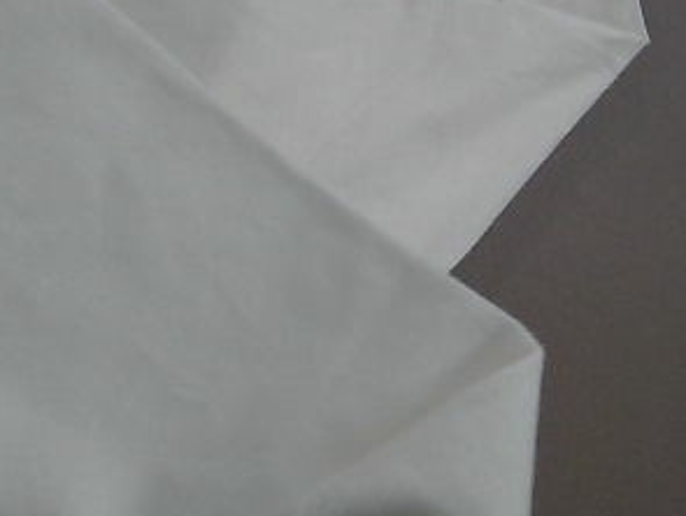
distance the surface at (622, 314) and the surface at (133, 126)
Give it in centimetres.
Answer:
18.6 centimeters
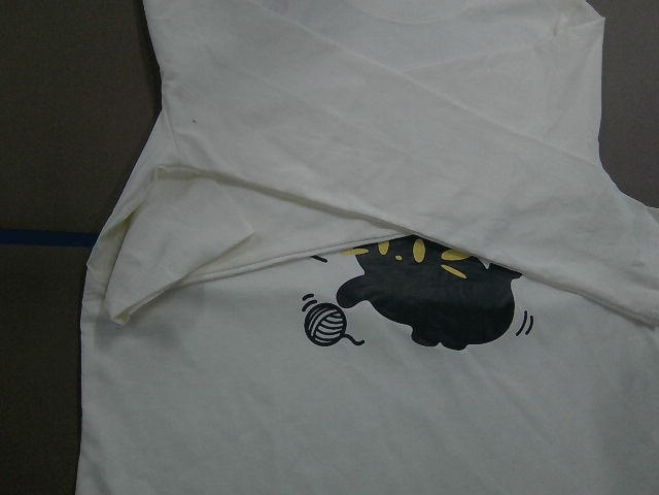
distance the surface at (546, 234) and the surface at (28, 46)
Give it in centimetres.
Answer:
43.6 centimeters
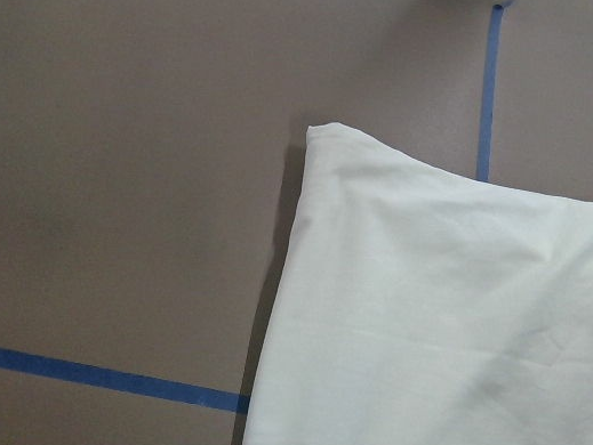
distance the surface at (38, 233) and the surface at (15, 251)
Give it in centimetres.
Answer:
1.6 centimeters
